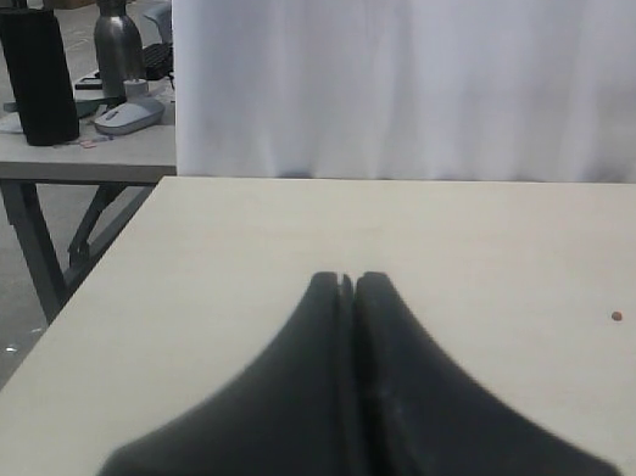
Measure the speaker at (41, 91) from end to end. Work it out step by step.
Physical size ≈ 18.9 cm
Opposite edges: (24, 10), (53, 144)
Apparent size = √((53 - 24)² + (144 - 10)²) = 137 px
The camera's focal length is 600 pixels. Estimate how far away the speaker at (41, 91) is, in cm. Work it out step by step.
Distance from the camera = focal length · physical size / apparent size = 600 · 18.9 / 137 = 82.8 cm
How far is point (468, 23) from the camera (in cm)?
62.1
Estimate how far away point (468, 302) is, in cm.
49.5
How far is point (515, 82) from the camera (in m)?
0.650
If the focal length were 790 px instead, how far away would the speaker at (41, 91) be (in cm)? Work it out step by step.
Distance from the camera = focal length · physical size / apparent size = 790 · 18.9 / 137 = 109.0 cm
